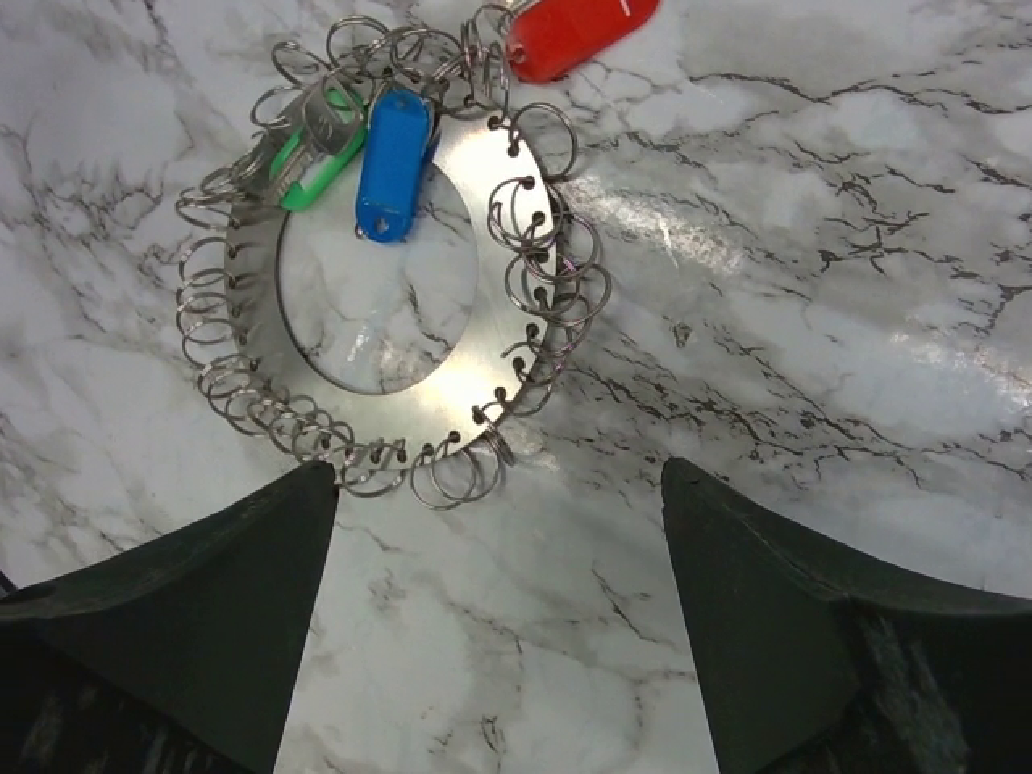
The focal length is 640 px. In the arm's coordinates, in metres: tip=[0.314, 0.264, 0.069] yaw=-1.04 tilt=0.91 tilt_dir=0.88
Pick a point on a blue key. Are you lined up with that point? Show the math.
Blue key: pixel (403, 121)
Going straight down, the gripper lands at: (570, 446)
Offset right in the picture ≈ -0.051 m
Offset up in the picture ≈ 0.104 m
Picture right, in the arm's axes = (cos(yaw), sin(yaw)) = (cos(-1.04), sin(-1.04)) = (0.506, -0.862)
Picture up, in the arm's axes = (-sin(yaw), cos(yaw)) = (0.862, 0.506)
Move = offset right · picture right + offset up · picture up = -0.051 · (0.506, -0.862) + 0.104 · (0.862, 0.506) = (0.064, 0.097) m
New position = tip + move = (0.314, 0.264) + (0.064, 0.097) = (0.378, 0.361) m
Distance to move = √(0.064² + 0.097²) = 0.116 m
Lined up (within 0.02 m)? 0.116 ≥ 0.02, so no
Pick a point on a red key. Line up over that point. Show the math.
Red key: pixel (557, 33)
Going straight down, the gripper lands at: (570, 446)
Offset right in the picture ≈ -0.001 m
Offset up in the picture ≈ 0.123 m
Picture right, in the arm's axes = (cos(yaw), sin(yaw)) = (cos(-1.04), sin(-1.04)) = (0.506, -0.862)
Picture up, in the arm's axes = (-sin(yaw), cos(yaw)) = (0.862, 0.506)
Move = offset right · picture right + offset up · picture up = -0.001 · (0.506, -0.862) + 0.123 · (0.862, 0.506) = (0.106, 0.063) m
New position = tip + move = (0.314, 0.264) + (0.106, 0.063) = (0.420, 0.327) m
Distance to move = √(0.106² + 0.063²) = 0.123 m
Lined up to begin with (within 0.02 m)? 0.123 ≥ 0.02, so no
